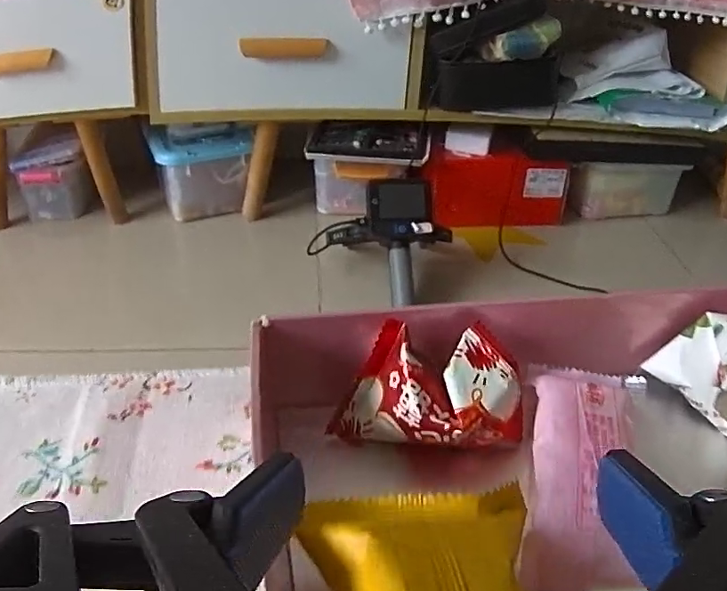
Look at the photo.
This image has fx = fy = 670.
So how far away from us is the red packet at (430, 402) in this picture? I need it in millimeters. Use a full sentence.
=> Looking through the camera, the red packet at (430, 402) is about 231 mm away.
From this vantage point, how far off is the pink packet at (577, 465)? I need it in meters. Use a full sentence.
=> The distance from the camera to the pink packet at (577, 465) is 0.203 m.
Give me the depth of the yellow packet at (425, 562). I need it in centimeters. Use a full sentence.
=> From where the picture was taken, the yellow packet at (425, 562) is about 15.6 cm away.
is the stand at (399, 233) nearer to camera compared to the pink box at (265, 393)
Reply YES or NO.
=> NO
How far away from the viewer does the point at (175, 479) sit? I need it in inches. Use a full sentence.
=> Relative to the camera, the point at (175, 479) sits at a depth of 9.3 in.
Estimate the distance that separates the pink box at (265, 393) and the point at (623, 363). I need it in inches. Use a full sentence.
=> Taking depth into account, the pink box at (265, 393) and the point at (623, 363) are 6.1 in apart.
